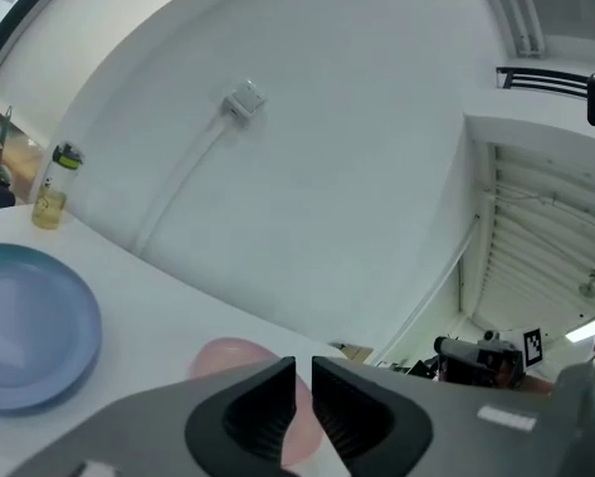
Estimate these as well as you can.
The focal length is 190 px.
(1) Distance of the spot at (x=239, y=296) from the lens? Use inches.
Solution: 25.1 inches
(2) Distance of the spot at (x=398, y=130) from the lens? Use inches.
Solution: 27.9 inches
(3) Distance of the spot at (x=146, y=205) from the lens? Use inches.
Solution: 17.2 inches
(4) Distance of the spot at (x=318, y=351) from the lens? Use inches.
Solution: 25.1 inches
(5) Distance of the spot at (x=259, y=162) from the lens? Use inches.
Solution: 21.2 inches
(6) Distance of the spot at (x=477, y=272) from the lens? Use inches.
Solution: 76.3 inches
